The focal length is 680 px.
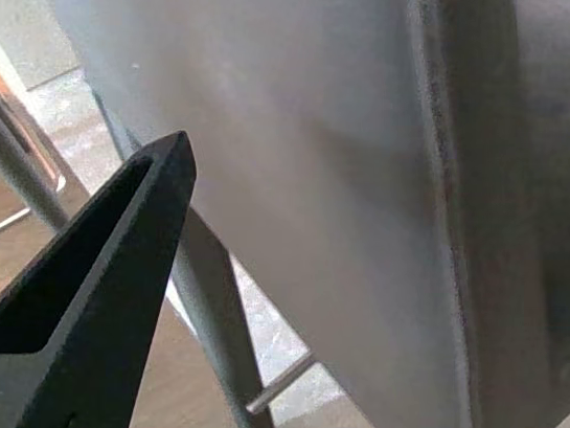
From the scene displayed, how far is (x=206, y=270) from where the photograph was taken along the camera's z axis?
0.608 m

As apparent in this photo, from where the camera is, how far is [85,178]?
1.183 metres

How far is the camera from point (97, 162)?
3.956ft

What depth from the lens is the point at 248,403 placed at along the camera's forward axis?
2.508ft

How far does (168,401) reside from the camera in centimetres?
86.0

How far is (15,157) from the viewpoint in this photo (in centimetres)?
86.5

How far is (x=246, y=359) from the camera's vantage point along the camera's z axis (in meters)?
0.721

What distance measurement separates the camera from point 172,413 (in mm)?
848
